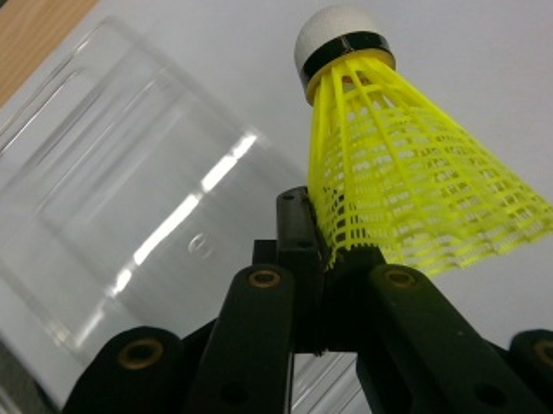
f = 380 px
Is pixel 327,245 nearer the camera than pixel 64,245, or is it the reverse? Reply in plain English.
Pixel 327,245, it seems.
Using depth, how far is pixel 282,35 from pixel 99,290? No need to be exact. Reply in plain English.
It's about 0.24 metres.
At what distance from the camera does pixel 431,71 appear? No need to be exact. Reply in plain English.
Its depth is about 0.28 metres.
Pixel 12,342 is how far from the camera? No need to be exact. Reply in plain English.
I'd say 0.29 metres.
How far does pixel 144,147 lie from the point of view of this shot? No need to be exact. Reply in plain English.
Depth: 0.29 metres.
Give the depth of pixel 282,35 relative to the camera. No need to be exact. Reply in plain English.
It's roughly 0.29 metres from the lens.
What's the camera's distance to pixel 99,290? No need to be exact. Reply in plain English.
0.28 metres or so.
